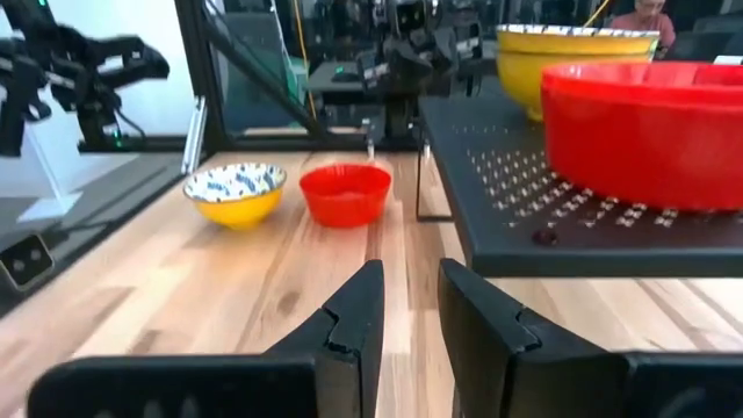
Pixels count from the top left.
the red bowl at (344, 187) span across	100mm
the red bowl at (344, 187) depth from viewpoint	546mm
